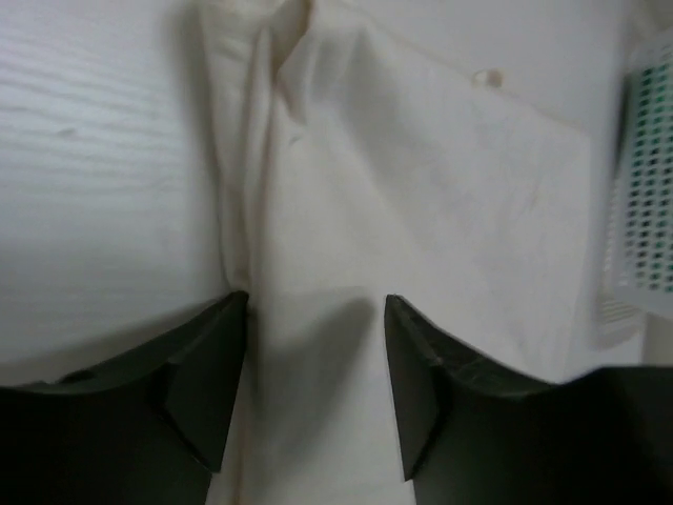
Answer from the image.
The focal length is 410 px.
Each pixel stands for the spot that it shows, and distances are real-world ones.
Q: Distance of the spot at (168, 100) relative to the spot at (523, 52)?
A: 26cm.
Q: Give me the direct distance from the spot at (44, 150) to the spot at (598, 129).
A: 46cm.
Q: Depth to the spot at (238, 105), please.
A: 14cm.
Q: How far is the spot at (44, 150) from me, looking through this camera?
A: 11cm.
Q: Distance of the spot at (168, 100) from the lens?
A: 13cm.
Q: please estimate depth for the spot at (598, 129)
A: 40cm.
